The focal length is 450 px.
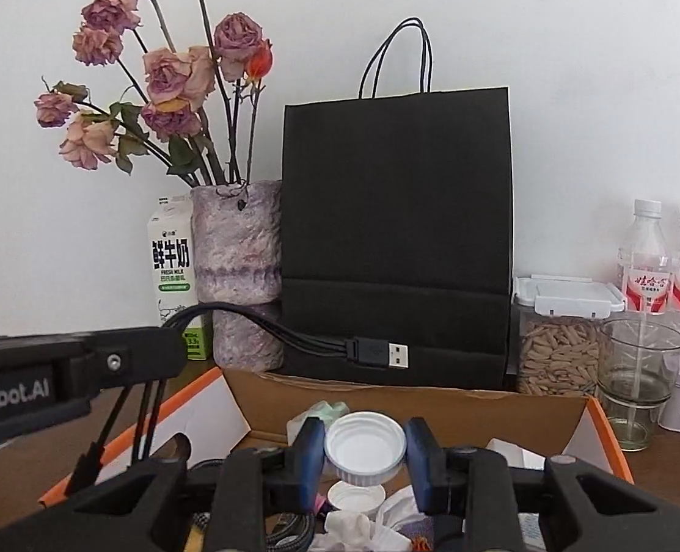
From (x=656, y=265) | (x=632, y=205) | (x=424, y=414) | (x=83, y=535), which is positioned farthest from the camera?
(x=632, y=205)

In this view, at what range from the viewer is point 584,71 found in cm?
44.6

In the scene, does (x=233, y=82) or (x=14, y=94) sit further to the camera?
(x=14, y=94)

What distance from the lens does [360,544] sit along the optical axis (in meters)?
0.23

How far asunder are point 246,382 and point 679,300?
1.545 ft

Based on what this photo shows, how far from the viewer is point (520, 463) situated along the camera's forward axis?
0.727 feet

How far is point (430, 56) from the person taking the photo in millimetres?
493

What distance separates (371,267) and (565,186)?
25.1 centimetres

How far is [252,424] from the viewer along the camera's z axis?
0.41 metres

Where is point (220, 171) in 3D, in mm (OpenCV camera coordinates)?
(-147, -130, 537)

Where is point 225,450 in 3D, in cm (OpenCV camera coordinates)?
(-10.4, 15.3, 37.5)

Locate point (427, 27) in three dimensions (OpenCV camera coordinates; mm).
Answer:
(106, -319, 508)

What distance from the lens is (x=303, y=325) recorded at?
52.5 centimetres

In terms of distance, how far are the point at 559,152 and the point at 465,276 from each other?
20.4 cm

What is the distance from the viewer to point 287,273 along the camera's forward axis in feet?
1.72

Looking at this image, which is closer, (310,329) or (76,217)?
(310,329)

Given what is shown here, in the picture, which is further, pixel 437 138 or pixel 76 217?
pixel 76 217

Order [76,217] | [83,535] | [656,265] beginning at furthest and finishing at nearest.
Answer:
1. [76,217]
2. [656,265]
3. [83,535]

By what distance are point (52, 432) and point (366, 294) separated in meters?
0.39

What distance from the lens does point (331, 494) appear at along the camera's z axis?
0.972ft

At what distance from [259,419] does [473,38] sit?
49.8cm

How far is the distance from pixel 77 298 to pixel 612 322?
3.170 feet

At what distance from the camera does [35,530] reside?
52 millimetres
